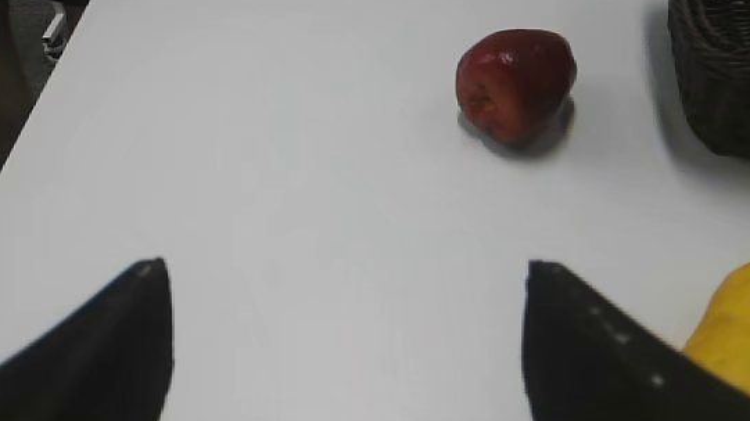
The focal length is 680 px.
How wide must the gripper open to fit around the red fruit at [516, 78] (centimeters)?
That'd be about 6.7 cm.
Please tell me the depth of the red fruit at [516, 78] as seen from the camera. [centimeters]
Close to 42.1 cm.
